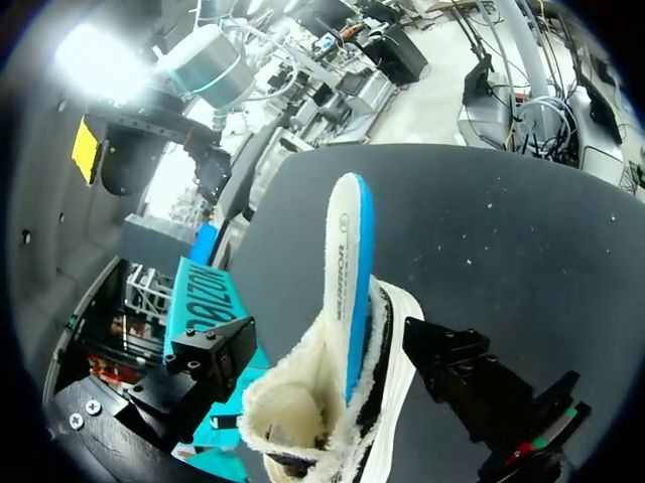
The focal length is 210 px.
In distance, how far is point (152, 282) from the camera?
9.351 feet

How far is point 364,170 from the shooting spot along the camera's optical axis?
27.9 cm

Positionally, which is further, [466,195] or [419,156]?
[419,156]

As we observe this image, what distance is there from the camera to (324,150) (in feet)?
1.323

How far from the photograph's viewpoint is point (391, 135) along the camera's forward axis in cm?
141.0

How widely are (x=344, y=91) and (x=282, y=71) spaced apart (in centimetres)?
198.5

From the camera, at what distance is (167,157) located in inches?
137.43

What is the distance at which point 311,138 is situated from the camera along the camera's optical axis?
8.018 ft

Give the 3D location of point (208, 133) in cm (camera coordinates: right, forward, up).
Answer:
(-11.2, 15.2, 10.6)

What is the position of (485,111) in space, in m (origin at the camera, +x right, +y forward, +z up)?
(0.617, 0.538, 0.544)

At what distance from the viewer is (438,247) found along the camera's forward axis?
0.543 feet

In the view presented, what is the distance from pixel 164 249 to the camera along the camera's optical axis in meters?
1.337

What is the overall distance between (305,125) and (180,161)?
325.4 centimetres

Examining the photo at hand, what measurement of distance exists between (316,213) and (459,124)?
31.52 inches

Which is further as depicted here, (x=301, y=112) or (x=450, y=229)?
(x=301, y=112)

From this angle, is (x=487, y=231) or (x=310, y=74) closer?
(x=487, y=231)

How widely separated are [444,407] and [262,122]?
17.543ft
